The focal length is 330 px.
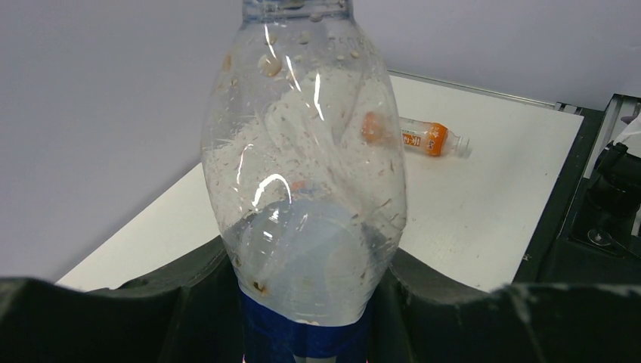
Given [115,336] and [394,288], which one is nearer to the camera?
[115,336]

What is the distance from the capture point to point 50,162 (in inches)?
22.55

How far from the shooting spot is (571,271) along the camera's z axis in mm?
477

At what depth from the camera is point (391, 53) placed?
3.105 feet

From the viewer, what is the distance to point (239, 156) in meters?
0.079

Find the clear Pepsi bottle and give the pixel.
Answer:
[302, 174]

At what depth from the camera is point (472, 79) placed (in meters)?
0.843

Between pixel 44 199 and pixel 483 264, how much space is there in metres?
0.767

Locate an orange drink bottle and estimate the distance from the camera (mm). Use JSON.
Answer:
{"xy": [425, 138], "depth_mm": 653}

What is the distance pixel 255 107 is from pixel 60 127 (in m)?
0.658

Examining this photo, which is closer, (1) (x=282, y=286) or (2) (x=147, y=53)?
(1) (x=282, y=286)

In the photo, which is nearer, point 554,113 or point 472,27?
point 554,113

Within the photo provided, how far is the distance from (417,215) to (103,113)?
0.615 meters

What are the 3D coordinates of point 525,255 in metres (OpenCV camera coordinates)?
(0.327, 0.110, 0.511)

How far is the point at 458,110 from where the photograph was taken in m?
0.759

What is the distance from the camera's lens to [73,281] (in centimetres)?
64.1

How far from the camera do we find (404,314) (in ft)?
0.218

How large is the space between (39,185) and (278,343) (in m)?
0.688

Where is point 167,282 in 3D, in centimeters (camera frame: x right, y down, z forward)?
(-3.5, 2.2, 7.4)
